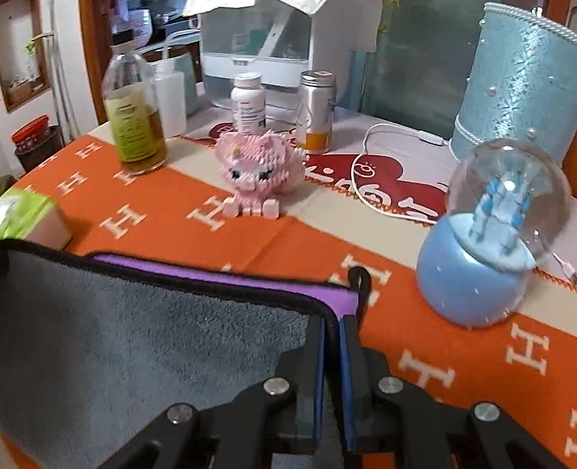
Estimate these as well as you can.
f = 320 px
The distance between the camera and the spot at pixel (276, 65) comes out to 43.1 centimetres.
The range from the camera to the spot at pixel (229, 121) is 52.2 centimetres.
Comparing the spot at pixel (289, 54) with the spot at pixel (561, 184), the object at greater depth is the spot at pixel (289, 54).
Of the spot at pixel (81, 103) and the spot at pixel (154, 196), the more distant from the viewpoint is the spot at pixel (81, 103).
